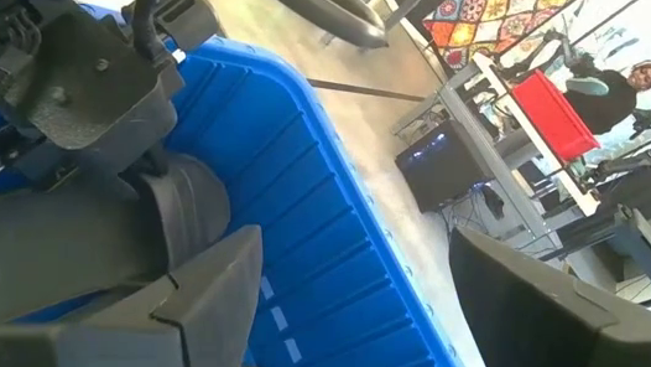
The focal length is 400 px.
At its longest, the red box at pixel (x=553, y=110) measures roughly 2 feet.
